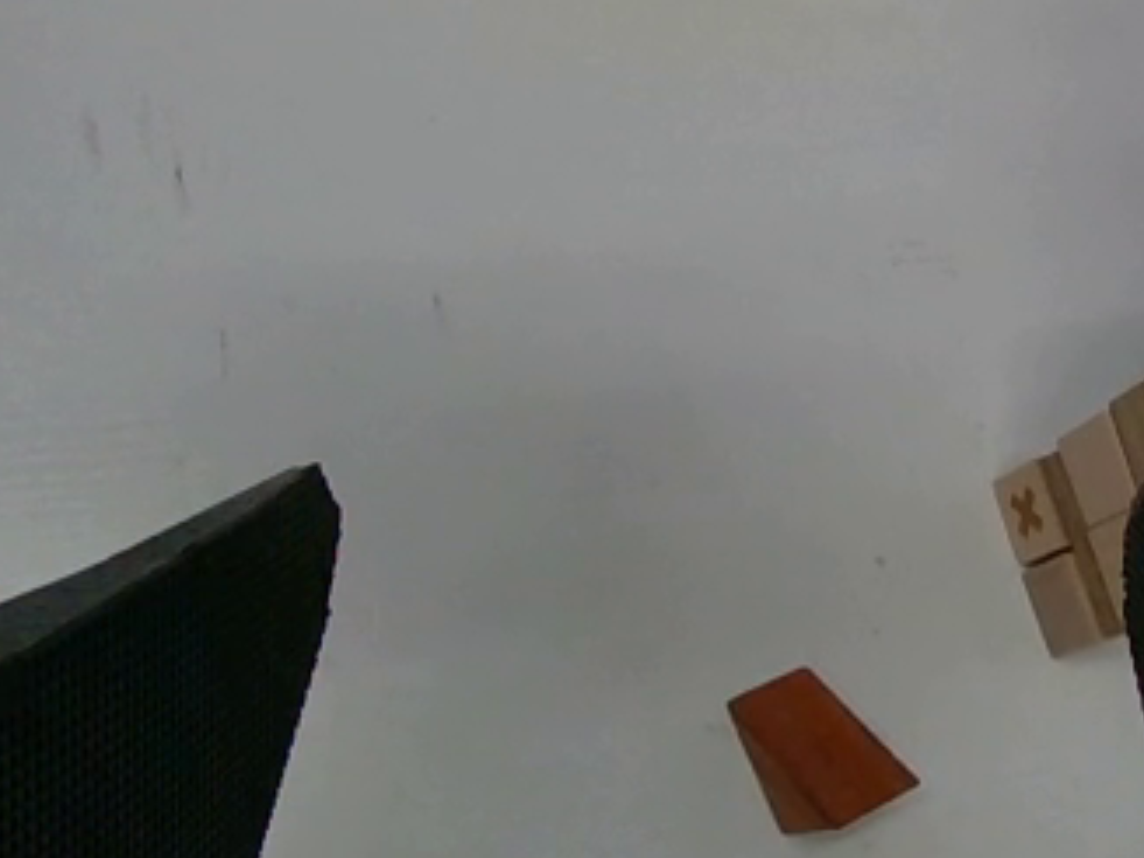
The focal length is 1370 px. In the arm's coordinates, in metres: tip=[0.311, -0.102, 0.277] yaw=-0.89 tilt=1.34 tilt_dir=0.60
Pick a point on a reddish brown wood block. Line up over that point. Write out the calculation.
Reddish brown wood block: at (823, 765)
Where the gripper would land: (442, 786)
Error right in the image ≈ 0.103 m
Error up in the image ≈ 0.009 m
Image right, in the arm's axes = (cos(yaw), sin(yaw)) = (cos(-0.89), sin(-0.89)) = (0.629, -0.777)
Image up, in the arm's axes = (-sin(yaw), cos(yaw)) = (0.777, 0.629)
Move = error right × image right + error up × image up = 0.103 × (0.629, -0.777) + 0.009 × (0.777, 0.629) = (0.072, -0.074) m
New position = tip + move = (0.311, -0.102) + (0.072, -0.074) = (0.383, -0.176) m
Distance to move = √(0.072² + (-0.074)²) = 0.103 m
Lined up to begin with (within 0.02 m)? 0.103 ≥ 0.02, so no
